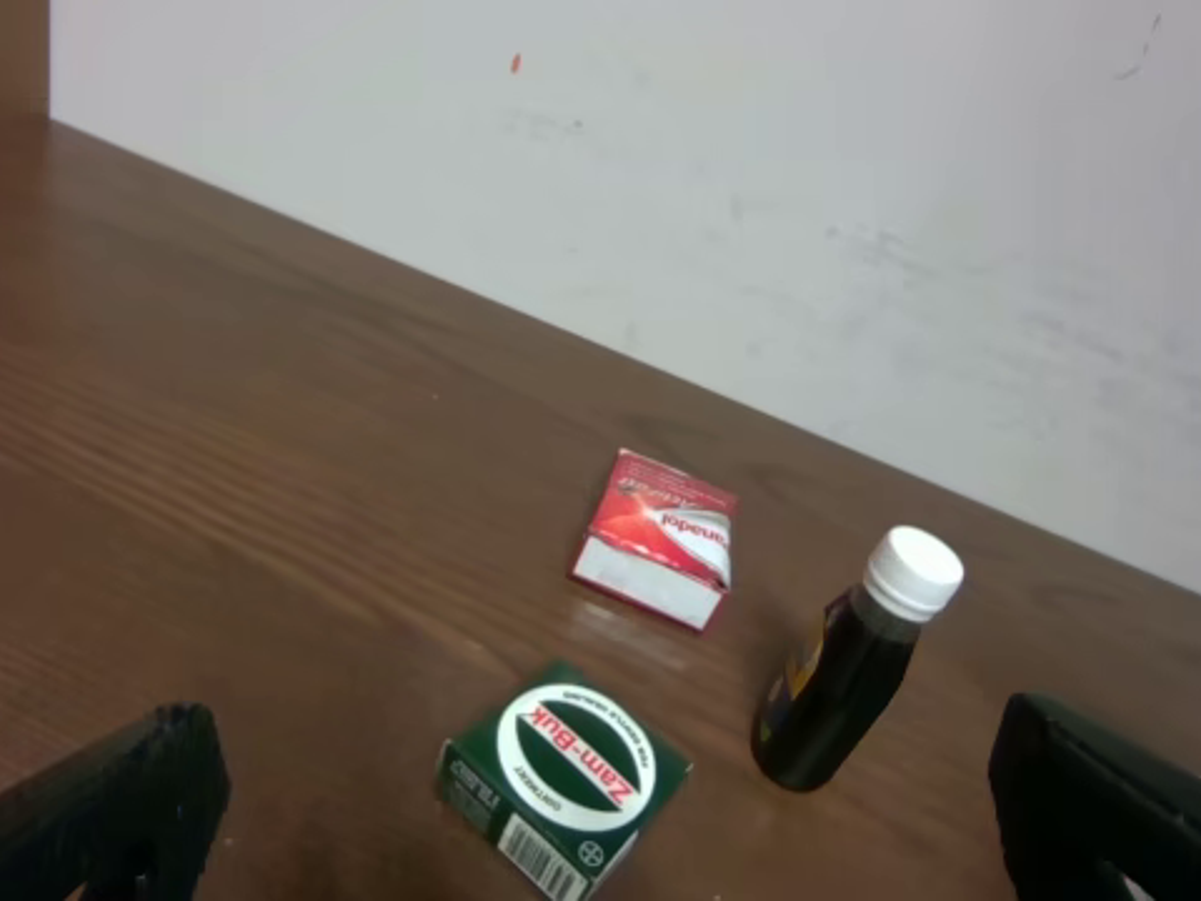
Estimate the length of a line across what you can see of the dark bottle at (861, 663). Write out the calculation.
Real size ~ 3.3 cm
Edge pixels: (822, 634), (896, 689)
Size in pixels = sqrt((896 - 822)**2 + (689 - 634)**2) = 92 px
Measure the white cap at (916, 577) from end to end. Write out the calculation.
Real size ~ 2.9 cm
Edge pixels: (876, 548), (947, 599)
Size in pixels = sqrt((947 - 876)**2 + (599 - 548)**2) = 87 px
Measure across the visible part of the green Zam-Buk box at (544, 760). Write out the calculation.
Real size ~ 5.8 cm
Edge pixels: (496, 716), (632, 842)
Size in pixels = sqrt((632 - 496)**2 + (842 - 716)**2) = 185 px
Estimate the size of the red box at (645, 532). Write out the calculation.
Real size ~ 6.5 cm
Edge pixels: (597, 513), (729, 566)
Size in pixels = sqrt((729 - 597)**2 + (566 - 513)**2) = 142 px
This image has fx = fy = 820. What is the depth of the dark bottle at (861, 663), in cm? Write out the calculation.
Distance from the camera = focal length * real size / size in pixels = 820 * 3.3 / 92 = 29.4 cm
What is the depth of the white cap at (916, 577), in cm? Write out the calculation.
Distance from the camera = focal length * real size / size in pixels = 820 * 2.9 / 87 = 27.3 cm
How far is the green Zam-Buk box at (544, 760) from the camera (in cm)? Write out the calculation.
Distance from the camera = focal length * real size / size in pixels = 820 * 5.8 / 185 = 25.7 cm
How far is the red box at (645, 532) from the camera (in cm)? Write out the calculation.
Distance from the camera = focal length * real size / size in pixels = 820 * 6.5 / 142 = 37.5 cm
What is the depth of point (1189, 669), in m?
0.508
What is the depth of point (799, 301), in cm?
56.2
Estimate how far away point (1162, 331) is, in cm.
52.0
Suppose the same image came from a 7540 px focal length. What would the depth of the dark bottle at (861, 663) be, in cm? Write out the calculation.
Distance from the camera = focal length * real size / size in pixels = 7540 * 3.3 / 92 = 270.5 cm
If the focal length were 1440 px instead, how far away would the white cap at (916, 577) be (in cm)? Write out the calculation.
Distance from the camera = focal length * real size / size in pixels = 1440 * 2.9 / 87 = 48.0 cm
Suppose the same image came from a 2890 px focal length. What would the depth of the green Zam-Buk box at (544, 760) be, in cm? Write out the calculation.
Distance from the camera = focal length * real size / size in pixels = 2890 * 5.8 / 185 = 90.6 cm
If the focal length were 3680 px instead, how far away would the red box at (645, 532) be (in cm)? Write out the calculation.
Distance from the camera = focal length * real size / size in pixels = 3680 * 6.5 / 142 = 168.5 cm
